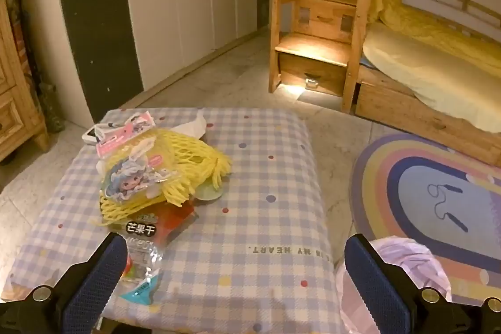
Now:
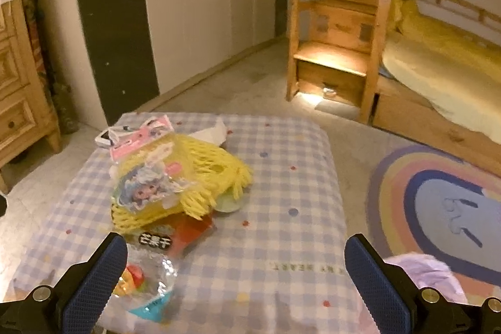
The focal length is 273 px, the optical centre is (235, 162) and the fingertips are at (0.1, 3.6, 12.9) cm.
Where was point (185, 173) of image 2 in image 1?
[167, 164]
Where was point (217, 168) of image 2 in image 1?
[196, 159]
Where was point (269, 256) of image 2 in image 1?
[248, 240]
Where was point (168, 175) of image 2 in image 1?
[151, 167]
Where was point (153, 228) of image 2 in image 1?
[138, 217]
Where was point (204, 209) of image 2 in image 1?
[185, 197]
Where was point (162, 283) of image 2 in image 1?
[149, 267]
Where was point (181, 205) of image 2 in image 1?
[163, 194]
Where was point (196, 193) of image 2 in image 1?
[177, 183]
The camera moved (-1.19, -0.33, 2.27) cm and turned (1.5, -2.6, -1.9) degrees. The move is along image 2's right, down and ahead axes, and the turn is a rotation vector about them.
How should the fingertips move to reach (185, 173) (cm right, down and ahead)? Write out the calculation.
Match in image 1: (167, 164)
Lens distortion: small
Without the rotation = (167, 164) rotated by (-1.5, 2.6, 1.9) degrees = (180, 169)
Shift in x = 180 - 185 = -5 px, too small to triangulate
Estimated depth ~ 28.1 cm
Right of the camera = (x - centre x) * depth / focal length = (185 - 235) * 28.1 / 273 = -5.1 cm
Down from the camera = (y - centre y) * depth / focal length = (173 - 162) * 28.1 / 273 = 1.1 cm
Offset = (right, down, depth) - fingertips = (-5.1, 1.1, 28.1) - (0.1, 3.6, 12.9) = (-5.2, -2.5, 15.2) cm
Is that point where the fingertips would close? no
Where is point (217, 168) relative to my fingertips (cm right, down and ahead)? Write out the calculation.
Match in image 1: (196, 159)
Lens distortion: small
Without the rotation = (196, 159) rotated by (-1.5, 2.6, 1.9) degrees = (209, 165)
Shift in x = 209 - 217 = -8 px, too small to triangulate
Estimated depth ~ 35.3 cm
Right of the camera = (x - centre x) * depth / focal length = (217 - 235) * 35.3 / 273 = -2.3 cm
Down from the camera = (y - centre y) * depth / focal length = (168 - 162) * 35.3 / 273 = 0.8 cm
Offset = (right, down, depth) - fingertips = (-2.3, 0.8, 35.3) - (0.1, 3.6, 12.9) = (-2.4, -2.8, 22.4) cm
Is that point where the fingertips would close? no
